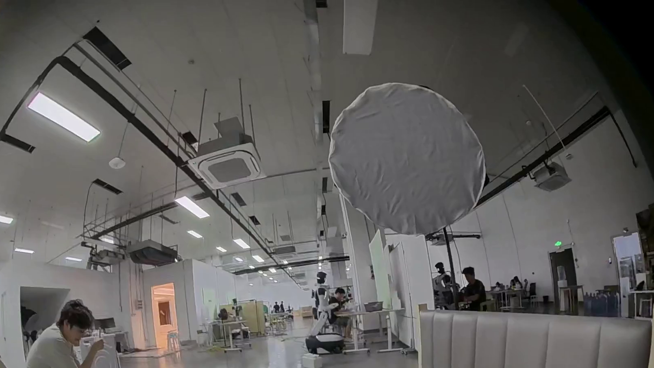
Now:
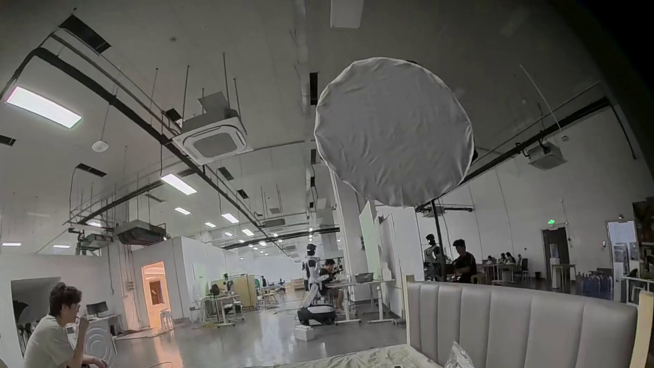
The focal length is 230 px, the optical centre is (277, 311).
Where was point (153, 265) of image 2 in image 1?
[163, 286]
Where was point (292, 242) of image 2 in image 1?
[302, 270]
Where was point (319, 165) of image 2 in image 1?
[330, 194]
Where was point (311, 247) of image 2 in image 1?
[321, 275]
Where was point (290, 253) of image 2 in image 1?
[300, 281]
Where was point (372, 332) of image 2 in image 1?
[381, 361]
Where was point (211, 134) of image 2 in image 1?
[226, 159]
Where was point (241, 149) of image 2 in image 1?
[254, 175]
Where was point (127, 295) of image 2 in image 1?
[135, 313]
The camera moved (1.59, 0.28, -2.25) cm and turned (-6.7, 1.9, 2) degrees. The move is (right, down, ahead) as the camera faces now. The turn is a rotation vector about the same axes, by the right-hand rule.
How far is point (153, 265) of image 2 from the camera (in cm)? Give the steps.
Same point in image 1: (163, 286)
Lens distortion: too large to triangulate
Depth: about 708.0 cm
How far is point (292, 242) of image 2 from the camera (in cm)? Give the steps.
Same point in image 1: (302, 270)
Lens distortion: small
With the camera's turn undone = (302, 270) rotated by (6.7, -1.9, -2) degrees = (293, 241)
Parallax in x = 293 - 292 = 1 px, too small to triangulate
Depth: about 716.7 cm
